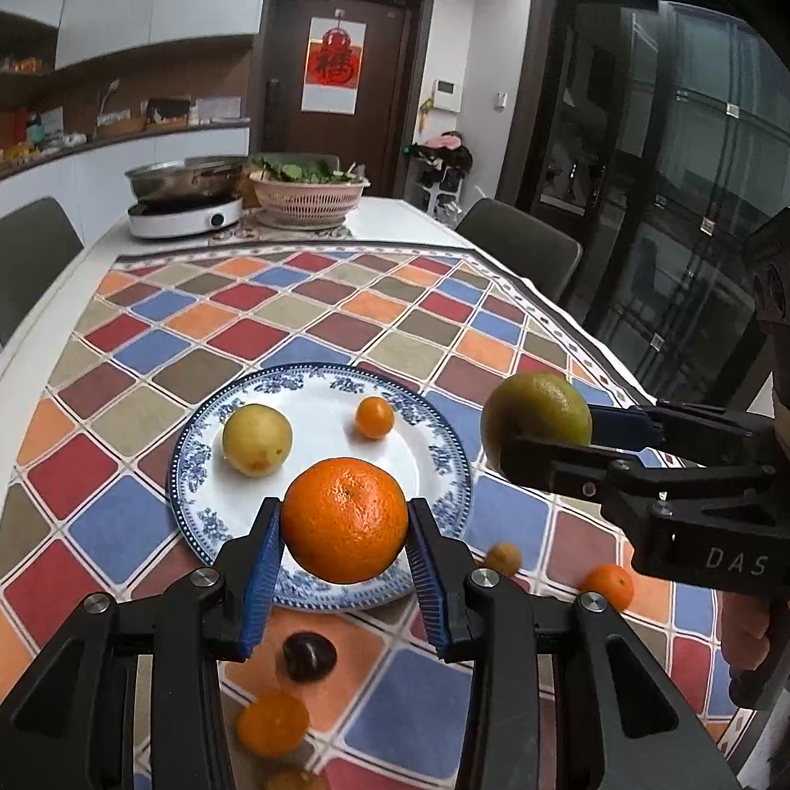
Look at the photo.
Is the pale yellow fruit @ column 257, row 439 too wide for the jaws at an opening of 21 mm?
Yep
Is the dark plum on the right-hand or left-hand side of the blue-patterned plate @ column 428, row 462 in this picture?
Left
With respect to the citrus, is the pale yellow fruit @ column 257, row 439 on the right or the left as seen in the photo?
Left
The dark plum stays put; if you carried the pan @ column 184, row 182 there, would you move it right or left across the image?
Right
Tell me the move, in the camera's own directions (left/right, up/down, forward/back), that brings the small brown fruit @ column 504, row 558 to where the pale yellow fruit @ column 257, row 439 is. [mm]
155 mm to the left, 73 mm up, 28 mm forward
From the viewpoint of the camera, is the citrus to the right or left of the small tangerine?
Right
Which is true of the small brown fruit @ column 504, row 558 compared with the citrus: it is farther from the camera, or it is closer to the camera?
Farther
